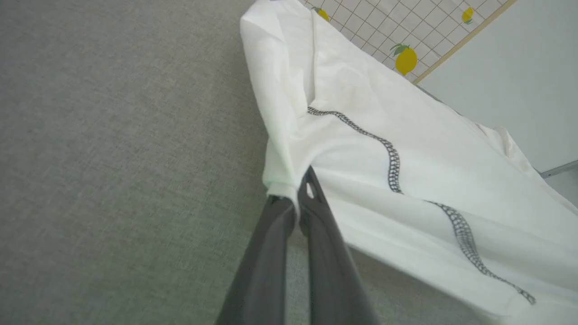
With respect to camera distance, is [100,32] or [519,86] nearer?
[100,32]

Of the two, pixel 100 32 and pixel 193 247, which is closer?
pixel 193 247

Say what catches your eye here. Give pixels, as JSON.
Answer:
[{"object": "garment", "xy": [406, 135]}]

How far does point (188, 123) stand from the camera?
0.150 m

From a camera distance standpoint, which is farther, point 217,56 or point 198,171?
point 217,56

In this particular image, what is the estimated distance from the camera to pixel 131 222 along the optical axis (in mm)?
114

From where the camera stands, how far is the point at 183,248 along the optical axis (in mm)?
119

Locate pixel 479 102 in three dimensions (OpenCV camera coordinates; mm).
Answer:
(892, -239, 997)

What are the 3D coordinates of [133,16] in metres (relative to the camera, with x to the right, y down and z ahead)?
(-0.127, -0.113, 0.175)

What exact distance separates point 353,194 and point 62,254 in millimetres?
160

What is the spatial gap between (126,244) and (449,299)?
23.7 cm

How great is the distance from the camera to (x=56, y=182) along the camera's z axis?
10.8 cm

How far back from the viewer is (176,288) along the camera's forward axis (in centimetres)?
11.1

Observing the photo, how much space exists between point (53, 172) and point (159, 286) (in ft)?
0.267

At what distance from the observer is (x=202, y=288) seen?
0.377ft

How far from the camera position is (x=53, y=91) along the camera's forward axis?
0.125 m

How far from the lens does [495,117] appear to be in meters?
1.048

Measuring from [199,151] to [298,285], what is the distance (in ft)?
0.340
